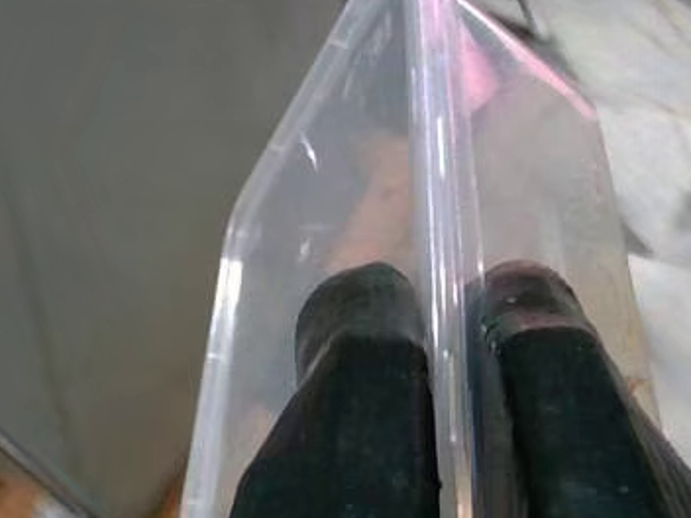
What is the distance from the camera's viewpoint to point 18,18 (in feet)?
1.211

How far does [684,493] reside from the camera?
0.202 feet

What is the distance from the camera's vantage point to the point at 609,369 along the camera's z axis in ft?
0.231

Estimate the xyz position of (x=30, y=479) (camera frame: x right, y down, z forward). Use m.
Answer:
(-0.227, 0.160, 0.586)

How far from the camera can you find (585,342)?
73mm

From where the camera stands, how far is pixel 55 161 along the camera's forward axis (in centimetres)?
42.1

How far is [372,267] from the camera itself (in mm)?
98

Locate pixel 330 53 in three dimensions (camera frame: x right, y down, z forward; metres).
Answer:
(-0.003, -0.043, 0.166)

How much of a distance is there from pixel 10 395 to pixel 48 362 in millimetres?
28

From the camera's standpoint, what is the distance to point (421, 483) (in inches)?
2.43

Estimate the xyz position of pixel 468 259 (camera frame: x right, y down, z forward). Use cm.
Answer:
(1.5, 0.0, 9.5)

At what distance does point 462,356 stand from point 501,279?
0.012 meters

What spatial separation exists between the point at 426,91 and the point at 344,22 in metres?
0.053

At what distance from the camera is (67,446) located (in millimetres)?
513

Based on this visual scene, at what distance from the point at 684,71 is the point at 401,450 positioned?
1.238m

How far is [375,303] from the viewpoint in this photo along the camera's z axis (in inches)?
3.39
